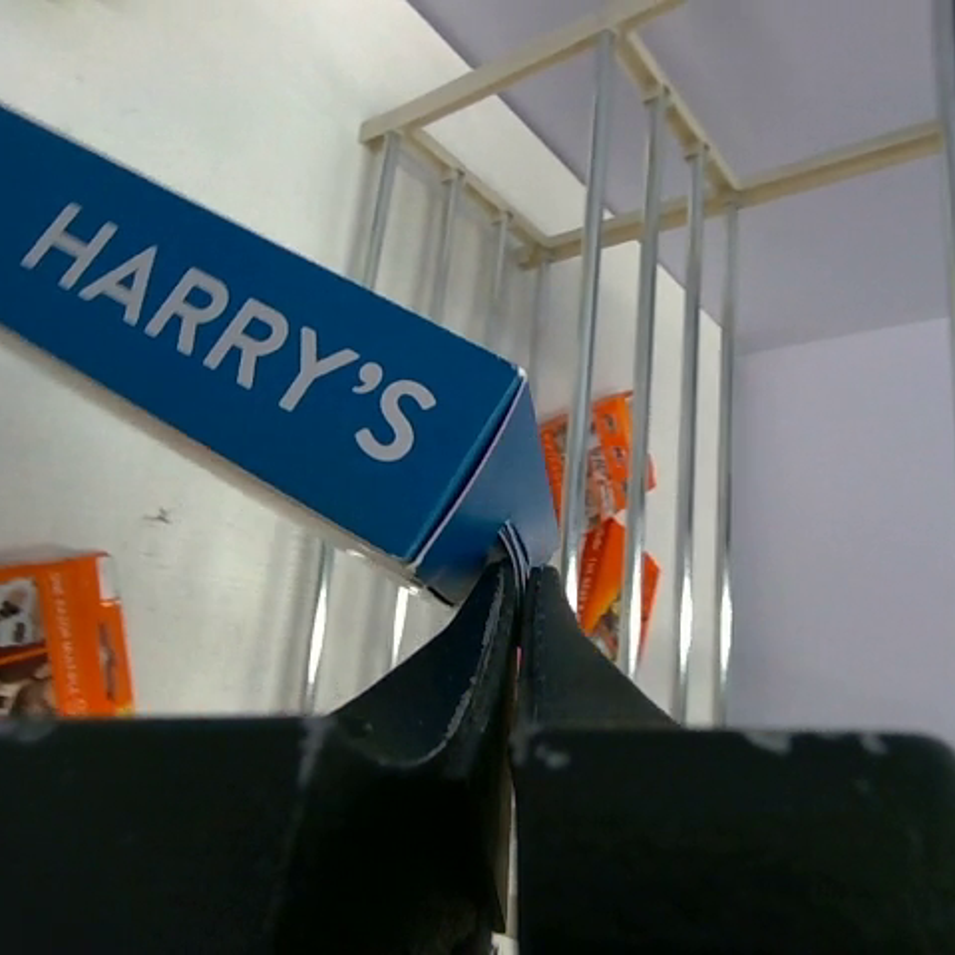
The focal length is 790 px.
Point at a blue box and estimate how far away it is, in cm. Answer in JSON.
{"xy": [373, 422], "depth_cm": 11.6}
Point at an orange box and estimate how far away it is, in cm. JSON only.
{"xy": [24, 637], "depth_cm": 31.1}
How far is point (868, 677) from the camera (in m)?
0.89
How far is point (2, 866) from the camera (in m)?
0.03
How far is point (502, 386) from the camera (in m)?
0.12
